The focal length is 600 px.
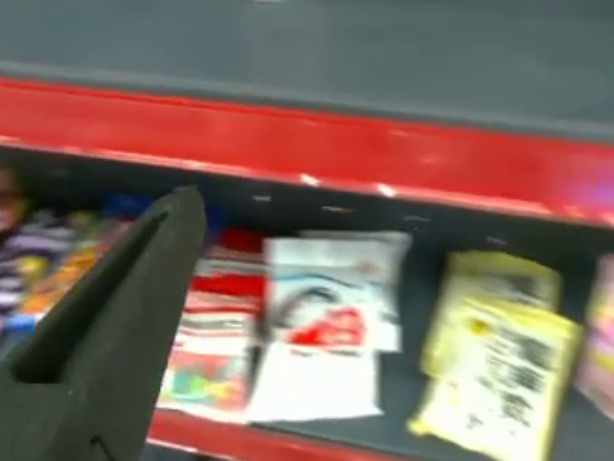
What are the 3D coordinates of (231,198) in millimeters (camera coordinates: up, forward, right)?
(44, 857, -100)

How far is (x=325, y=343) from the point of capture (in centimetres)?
66.4

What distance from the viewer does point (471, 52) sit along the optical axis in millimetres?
353

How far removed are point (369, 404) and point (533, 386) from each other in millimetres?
175

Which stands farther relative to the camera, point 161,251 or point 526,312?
point 526,312

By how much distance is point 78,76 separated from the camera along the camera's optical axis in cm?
36.8

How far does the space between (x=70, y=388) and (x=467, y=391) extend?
1.943ft

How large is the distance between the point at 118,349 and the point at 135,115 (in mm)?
285

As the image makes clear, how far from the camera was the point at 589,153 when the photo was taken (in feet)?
0.916

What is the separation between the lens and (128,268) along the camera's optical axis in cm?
10.5

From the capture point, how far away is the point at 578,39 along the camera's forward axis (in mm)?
356

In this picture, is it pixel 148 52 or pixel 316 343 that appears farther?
pixel 316 343

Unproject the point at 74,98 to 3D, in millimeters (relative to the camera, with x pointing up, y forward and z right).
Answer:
(75, 367, -130)

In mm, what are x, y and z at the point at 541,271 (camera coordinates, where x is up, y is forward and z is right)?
(-53, 742, 299)

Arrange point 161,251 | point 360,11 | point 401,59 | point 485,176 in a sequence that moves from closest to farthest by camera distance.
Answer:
1. point 161,251
2. point 485,176
3. point 401,59
4. point 360,11

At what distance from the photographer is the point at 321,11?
0.415 meters

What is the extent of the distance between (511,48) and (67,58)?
0.267m

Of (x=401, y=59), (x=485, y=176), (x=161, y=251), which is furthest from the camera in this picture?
(x=401, y=59)

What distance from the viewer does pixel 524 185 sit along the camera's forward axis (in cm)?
29.4

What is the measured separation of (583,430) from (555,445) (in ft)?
0.118

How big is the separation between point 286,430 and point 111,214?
0.410 metres

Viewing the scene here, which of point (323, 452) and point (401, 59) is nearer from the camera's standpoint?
point (401, 59)

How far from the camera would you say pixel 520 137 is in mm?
288
